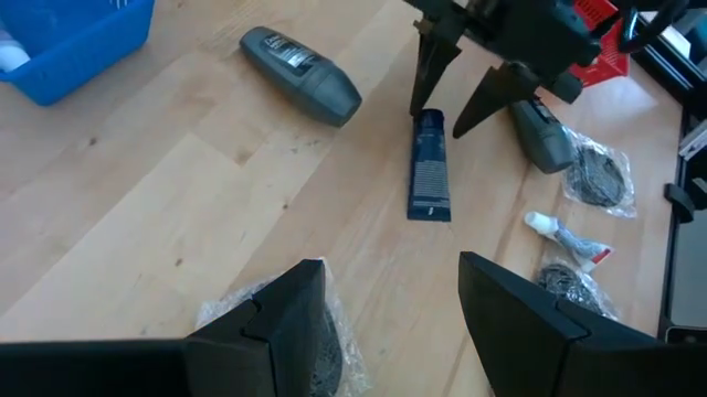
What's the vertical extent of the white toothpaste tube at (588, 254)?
0.028 meters
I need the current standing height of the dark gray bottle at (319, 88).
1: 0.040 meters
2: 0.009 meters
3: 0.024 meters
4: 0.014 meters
1
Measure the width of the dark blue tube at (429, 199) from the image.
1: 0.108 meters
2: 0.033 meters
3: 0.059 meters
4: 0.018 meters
2
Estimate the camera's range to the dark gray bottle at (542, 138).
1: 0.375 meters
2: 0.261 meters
1
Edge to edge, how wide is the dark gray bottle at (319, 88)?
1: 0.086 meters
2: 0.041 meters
2
